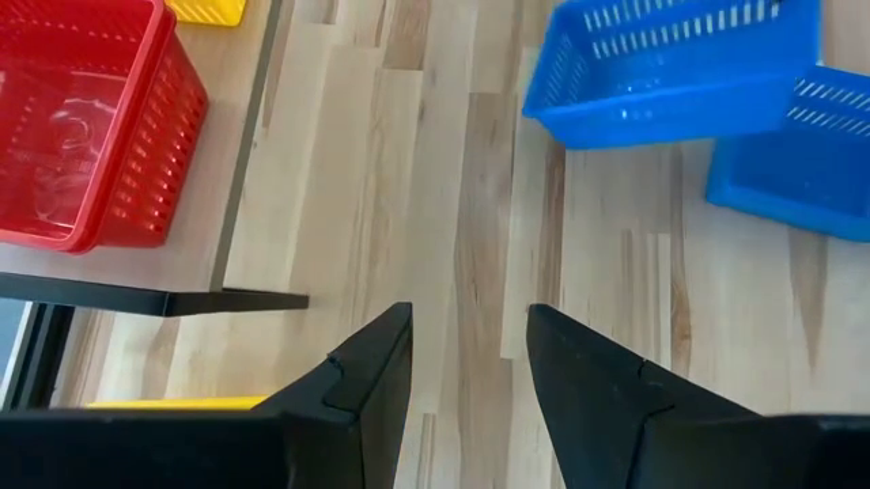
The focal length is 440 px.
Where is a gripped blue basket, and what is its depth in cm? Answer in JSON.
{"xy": [790, 175], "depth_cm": 36.7}
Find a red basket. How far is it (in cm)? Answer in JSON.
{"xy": [103, 102], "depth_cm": 24.3}
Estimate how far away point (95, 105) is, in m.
0.243
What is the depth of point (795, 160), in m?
0.370
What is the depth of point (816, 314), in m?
0.347
